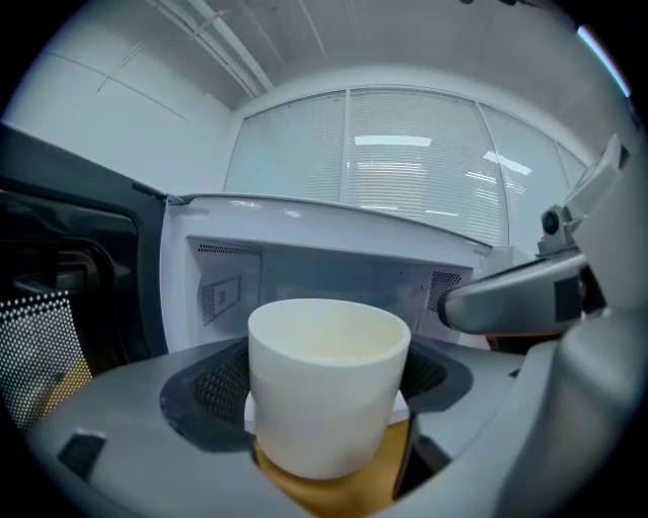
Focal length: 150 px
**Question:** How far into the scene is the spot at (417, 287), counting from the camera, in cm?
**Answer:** 22.9 centimetres.

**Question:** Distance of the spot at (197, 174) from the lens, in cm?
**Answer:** 114.4 centimetres.

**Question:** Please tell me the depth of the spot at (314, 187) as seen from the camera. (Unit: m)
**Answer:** 1.000 metres.

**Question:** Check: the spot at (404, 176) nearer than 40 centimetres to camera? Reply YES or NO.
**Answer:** NO.

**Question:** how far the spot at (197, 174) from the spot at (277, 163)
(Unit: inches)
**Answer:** 34.6 inches.

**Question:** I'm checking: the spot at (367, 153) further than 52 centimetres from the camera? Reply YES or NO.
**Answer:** YES.

